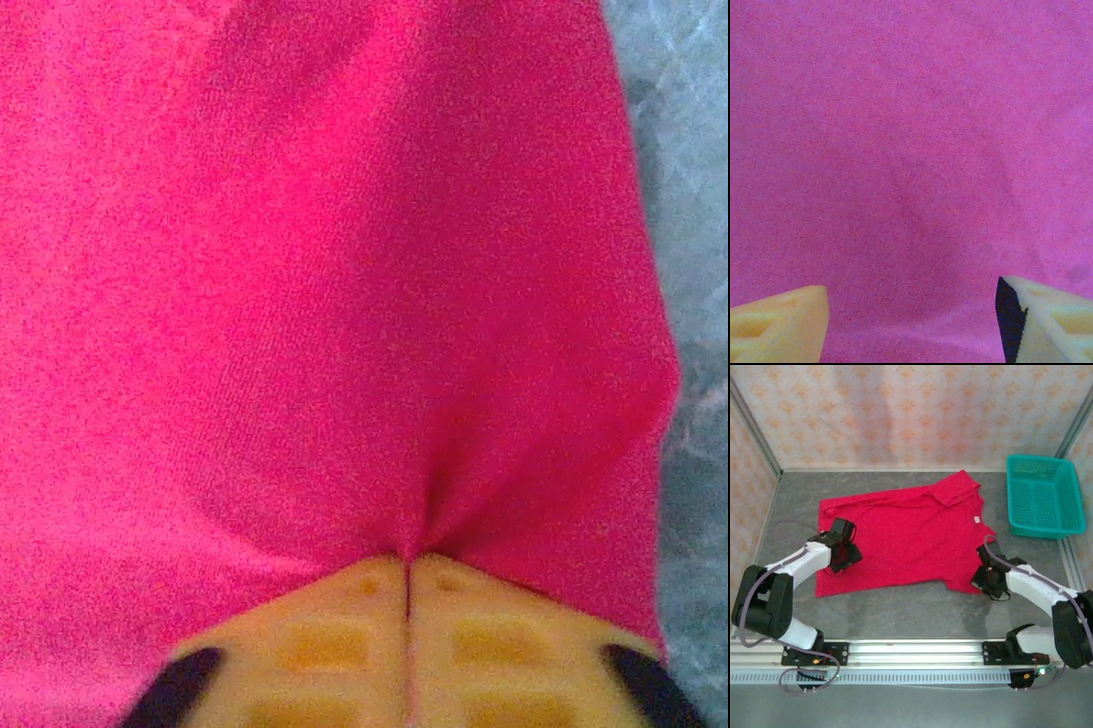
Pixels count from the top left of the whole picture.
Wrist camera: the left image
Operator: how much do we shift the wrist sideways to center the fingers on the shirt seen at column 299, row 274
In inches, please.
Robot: 0.6 in left
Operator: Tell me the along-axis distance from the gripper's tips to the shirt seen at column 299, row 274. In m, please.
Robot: about 0.009 m
